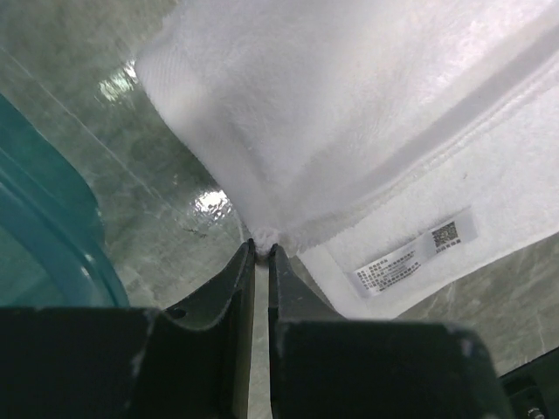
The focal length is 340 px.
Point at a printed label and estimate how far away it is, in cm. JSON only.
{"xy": [373, 278], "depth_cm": 22.5}
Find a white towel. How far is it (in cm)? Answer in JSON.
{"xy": [350, 122], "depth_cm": 17.8}
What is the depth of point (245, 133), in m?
0.174
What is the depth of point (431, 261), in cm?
22.8
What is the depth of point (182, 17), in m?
0.150
